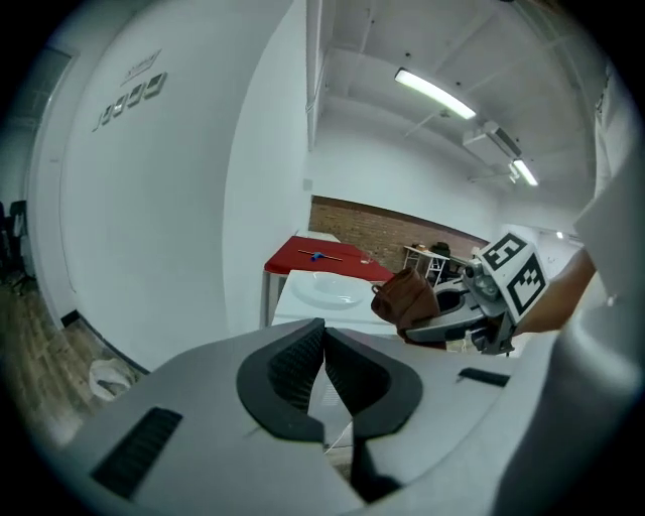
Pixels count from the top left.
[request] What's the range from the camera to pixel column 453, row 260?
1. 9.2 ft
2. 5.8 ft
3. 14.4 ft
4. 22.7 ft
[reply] 1.
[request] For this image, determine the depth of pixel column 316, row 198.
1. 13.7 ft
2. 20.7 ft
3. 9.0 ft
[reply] 3.
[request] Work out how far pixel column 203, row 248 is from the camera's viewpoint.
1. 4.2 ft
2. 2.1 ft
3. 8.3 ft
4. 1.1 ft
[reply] 4.
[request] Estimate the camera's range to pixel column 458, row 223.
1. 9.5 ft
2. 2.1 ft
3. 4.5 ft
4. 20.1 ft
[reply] 1.
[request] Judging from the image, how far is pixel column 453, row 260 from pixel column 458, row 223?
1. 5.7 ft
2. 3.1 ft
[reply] 2.
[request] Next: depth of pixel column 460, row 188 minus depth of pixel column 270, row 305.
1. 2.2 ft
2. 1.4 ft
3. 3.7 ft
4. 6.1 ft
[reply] 4.
